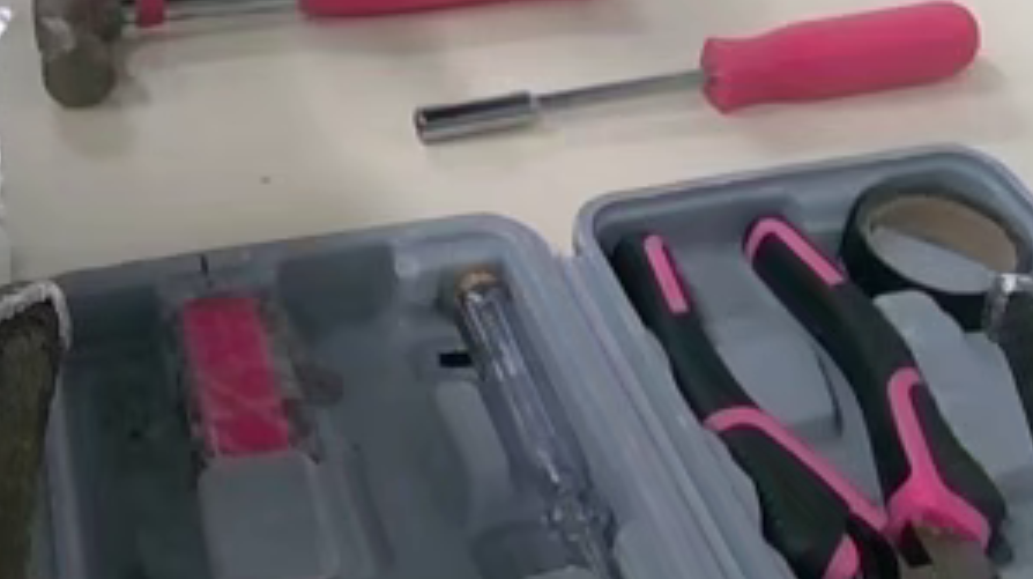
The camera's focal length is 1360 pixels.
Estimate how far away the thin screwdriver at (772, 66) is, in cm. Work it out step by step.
Actual size: about 16.2 cm
Edge pixels: (419, 121), (977, 35)
Size in the image = sqrt((977 - 419)^2 + (121 - 35)^2) = 565 px
Distance = focal length * actual size / size in the image = 1360 * 16.2 / 565 = 39.0 cm
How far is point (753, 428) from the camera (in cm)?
27.2
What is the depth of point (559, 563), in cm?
25.3
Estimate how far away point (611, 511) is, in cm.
26.1
